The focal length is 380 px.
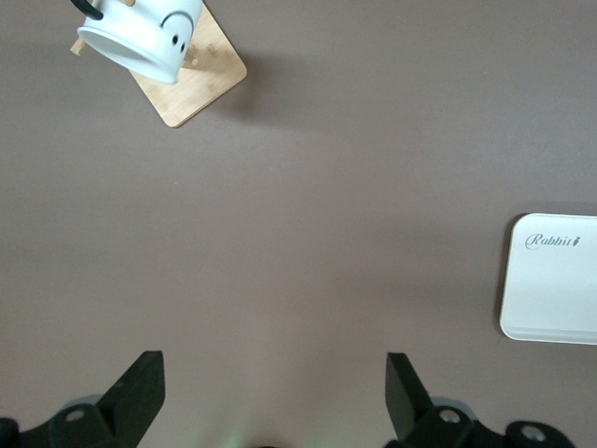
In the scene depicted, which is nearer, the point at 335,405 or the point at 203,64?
the point at 203,64

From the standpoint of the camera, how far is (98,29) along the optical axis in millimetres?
320

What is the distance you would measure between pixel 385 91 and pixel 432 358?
46.9cm

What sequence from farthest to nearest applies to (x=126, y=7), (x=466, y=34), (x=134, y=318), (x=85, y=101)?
(x=134, y=318)
(x=85, y=101)
(x=466, y=34)
(x=126, y=7)

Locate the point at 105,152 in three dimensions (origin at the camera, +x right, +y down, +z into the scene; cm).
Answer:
(-33.0, -12.2, 64.4)

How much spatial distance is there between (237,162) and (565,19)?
0.558m

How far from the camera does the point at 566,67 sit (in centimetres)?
59.1

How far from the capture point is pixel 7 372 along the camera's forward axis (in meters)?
0.710

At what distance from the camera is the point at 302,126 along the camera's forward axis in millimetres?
622

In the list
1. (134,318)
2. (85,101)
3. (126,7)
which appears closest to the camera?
(126,7)

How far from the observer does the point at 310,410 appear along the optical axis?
69.2 centimetres

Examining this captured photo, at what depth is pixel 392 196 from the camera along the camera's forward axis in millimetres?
631

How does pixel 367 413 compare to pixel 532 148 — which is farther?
pixel 367 413

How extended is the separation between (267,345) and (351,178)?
331mm

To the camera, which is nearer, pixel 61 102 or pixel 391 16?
pixel 391 16

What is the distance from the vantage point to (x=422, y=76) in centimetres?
60.3

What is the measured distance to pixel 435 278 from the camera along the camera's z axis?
0.646 meters

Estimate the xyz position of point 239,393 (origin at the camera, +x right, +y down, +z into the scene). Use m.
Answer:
(-0.110, 0.316, 0.694)

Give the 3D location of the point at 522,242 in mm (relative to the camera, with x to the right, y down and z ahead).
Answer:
(375, 30, 626)

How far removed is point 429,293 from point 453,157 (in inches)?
9.20

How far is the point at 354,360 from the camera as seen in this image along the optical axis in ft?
2.210

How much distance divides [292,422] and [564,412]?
0.491 metres

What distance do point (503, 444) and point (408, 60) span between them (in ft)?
1.993
